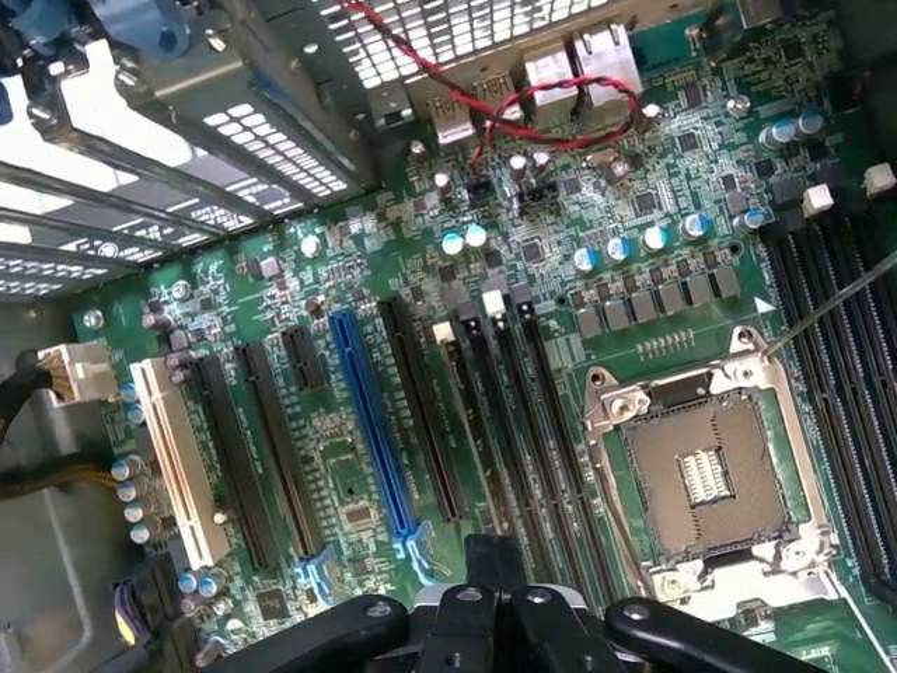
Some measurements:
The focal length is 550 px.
Q1. Planning a pinch grasp on the bare CPU socket: how wide is it?
A1. 2.0 in.

Q2. What's the distance from my viewpoint to the bare CPU socket?
A2. 8.3 in.

